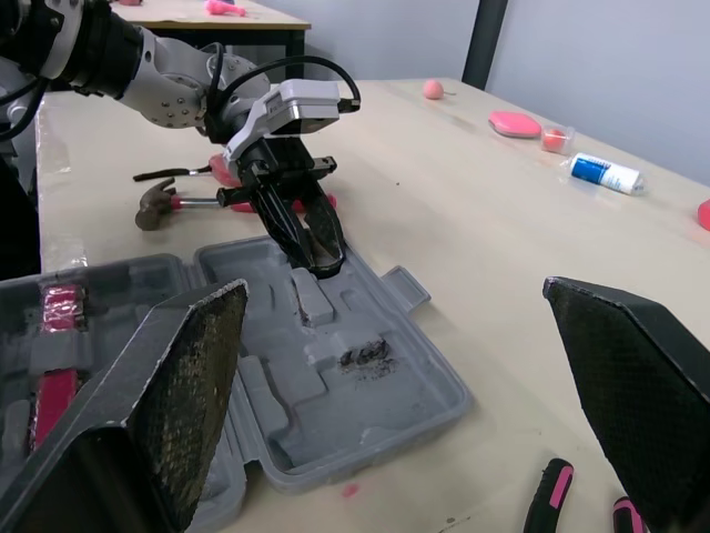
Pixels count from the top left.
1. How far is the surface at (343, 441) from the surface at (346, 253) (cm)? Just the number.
15.1
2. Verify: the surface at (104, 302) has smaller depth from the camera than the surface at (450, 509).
no
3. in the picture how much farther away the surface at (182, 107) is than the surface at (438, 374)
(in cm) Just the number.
7.6
